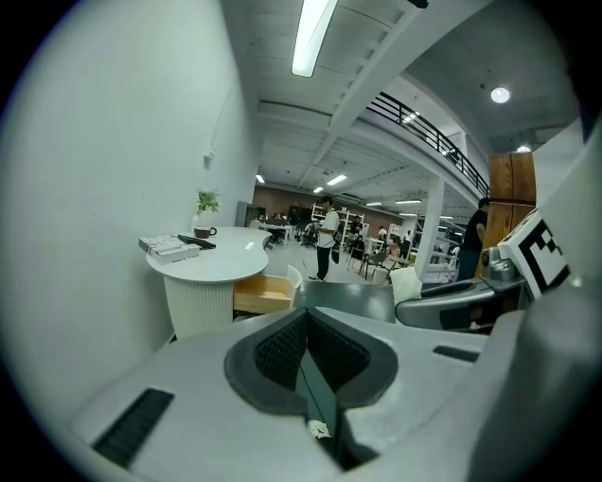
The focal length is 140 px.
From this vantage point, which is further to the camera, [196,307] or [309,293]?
[309,293]

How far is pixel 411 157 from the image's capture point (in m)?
1.932

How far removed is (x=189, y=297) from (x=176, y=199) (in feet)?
2.030

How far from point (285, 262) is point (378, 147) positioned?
3.088 metres

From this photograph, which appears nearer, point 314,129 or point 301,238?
point 314,129

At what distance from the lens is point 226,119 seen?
36.91 inches

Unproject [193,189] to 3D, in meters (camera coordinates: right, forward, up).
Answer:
(-0.734, 0.813, 0.347)

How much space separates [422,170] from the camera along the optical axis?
2.164 meters

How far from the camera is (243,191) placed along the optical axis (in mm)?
2040

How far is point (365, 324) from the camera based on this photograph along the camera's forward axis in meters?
0.073

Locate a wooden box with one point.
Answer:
[264, 293]

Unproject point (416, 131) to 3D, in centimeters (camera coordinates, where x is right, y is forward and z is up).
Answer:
(232.5, 194.0, 220.8)

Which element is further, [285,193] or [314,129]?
[285,193]

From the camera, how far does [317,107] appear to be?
5.228 feet

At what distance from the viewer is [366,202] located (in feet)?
16.078

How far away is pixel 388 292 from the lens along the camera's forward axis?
2.195m

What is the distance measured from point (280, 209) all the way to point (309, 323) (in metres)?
5.201
